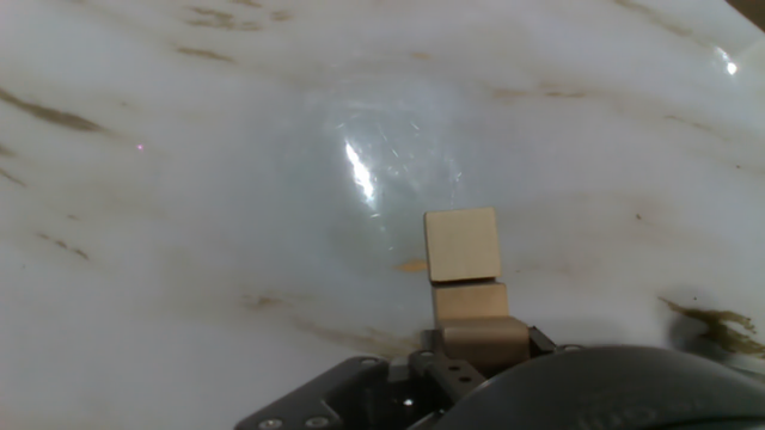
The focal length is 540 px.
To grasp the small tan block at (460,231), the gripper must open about 3.0 cm.
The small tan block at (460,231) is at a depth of 22.8 cm.
